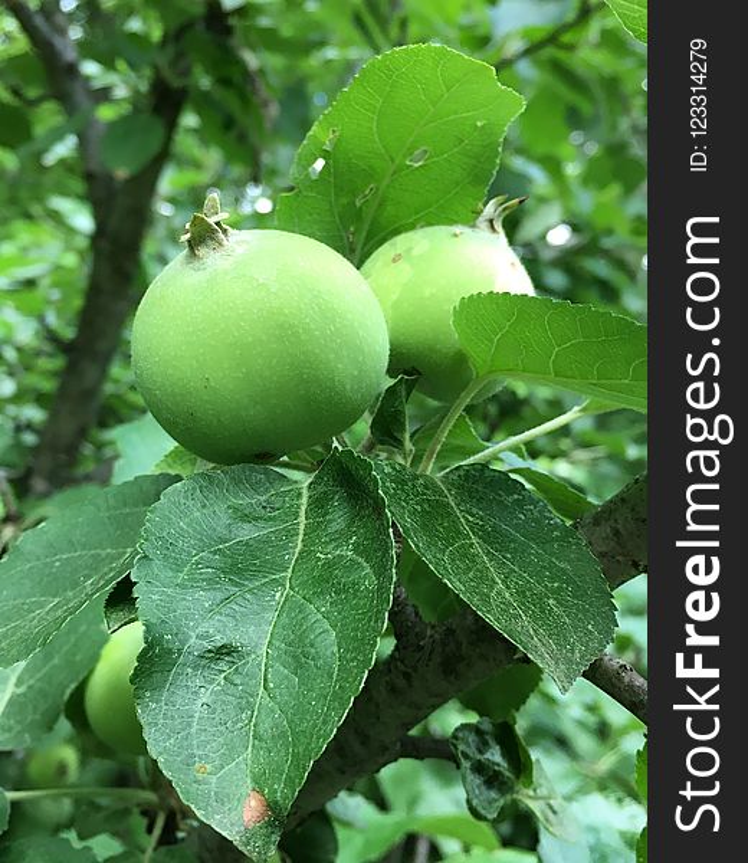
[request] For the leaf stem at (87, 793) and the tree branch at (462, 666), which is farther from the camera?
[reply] leaf stem
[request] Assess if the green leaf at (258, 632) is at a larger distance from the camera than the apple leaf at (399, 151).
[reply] Nope.
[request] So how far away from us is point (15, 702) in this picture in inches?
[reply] 14.3
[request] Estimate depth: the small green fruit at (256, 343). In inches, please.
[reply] 10.5
